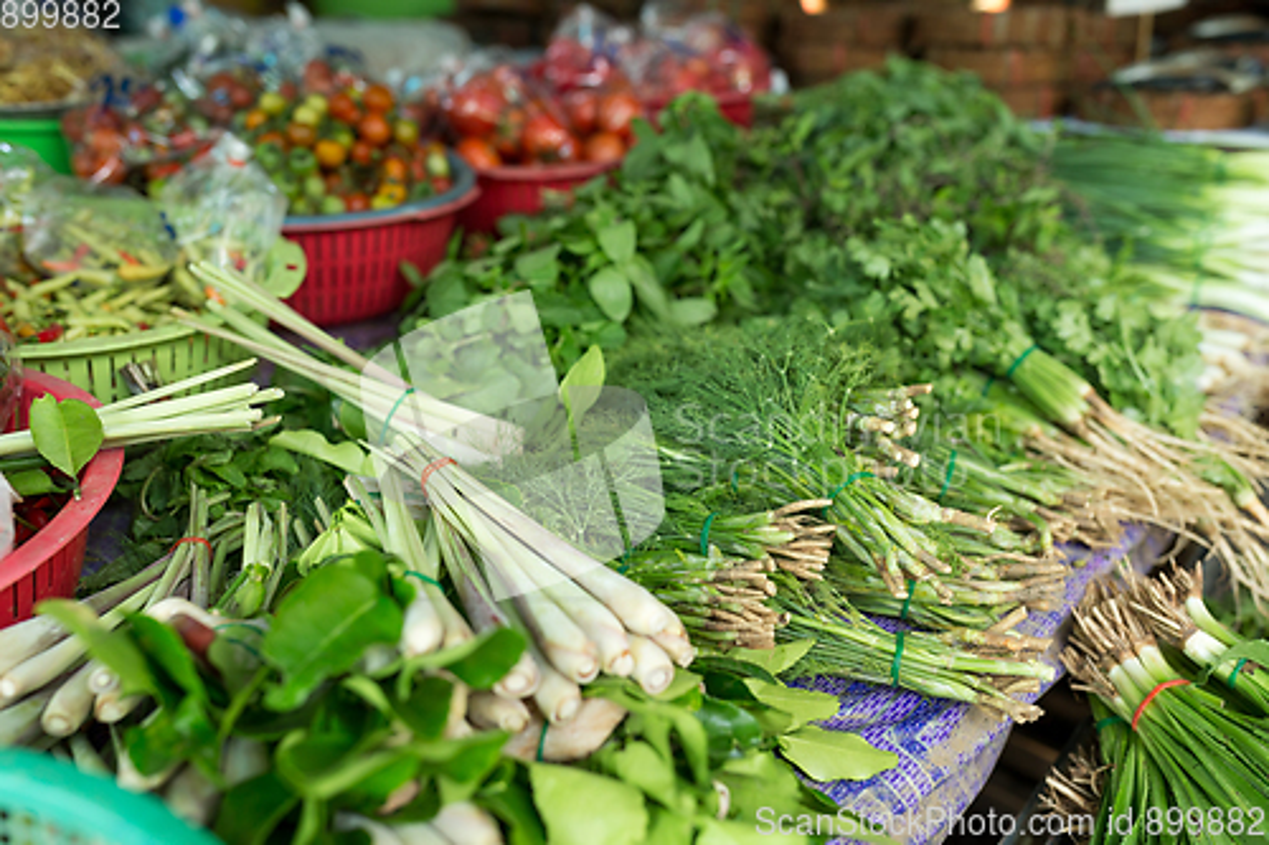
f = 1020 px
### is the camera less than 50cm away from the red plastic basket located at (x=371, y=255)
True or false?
false

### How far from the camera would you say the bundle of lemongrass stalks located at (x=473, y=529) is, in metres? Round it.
0.67m

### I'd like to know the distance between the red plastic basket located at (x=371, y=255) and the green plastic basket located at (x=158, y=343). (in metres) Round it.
0.28m

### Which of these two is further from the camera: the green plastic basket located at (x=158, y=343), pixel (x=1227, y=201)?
pixel (x=1227, y=201)

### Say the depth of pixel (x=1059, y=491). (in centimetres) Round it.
85cm

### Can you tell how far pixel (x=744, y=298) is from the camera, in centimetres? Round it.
101cm

